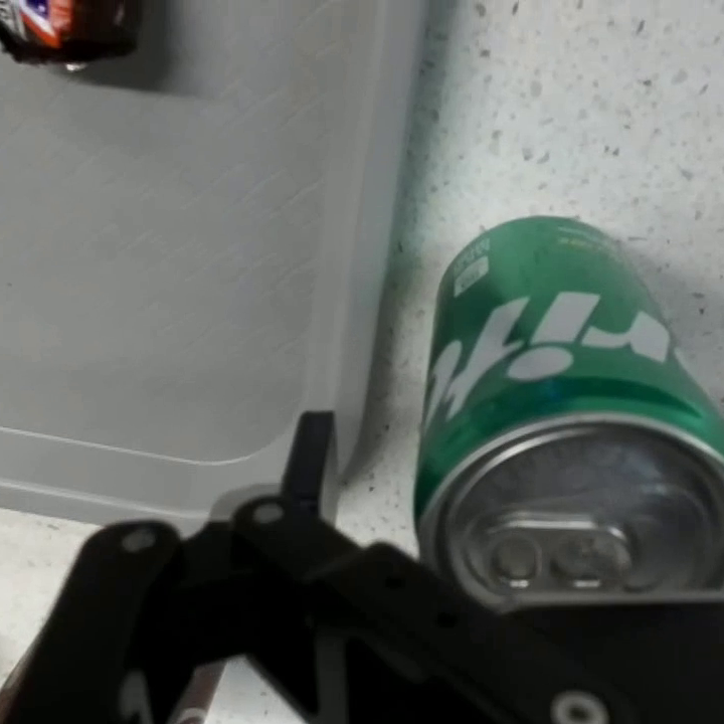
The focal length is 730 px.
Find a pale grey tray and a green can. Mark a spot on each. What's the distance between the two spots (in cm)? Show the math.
Pale grey tray: pixel (64, 254), depth ≈ 21.4 cm
Green can: pixel (587, 504), depth ≈ 12.6 cm
Difference in the image plane ≈ 14.0 cm
Depth difference = 21.4 − 12.6 = 8.8 cm
Straight-line distance = √(difference in the image plane² + depth difference²) = √(14.0² + 8.8²) = 16.5 cm
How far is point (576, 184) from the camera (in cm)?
19.4
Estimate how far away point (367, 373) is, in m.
0.206
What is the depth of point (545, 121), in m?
0.187
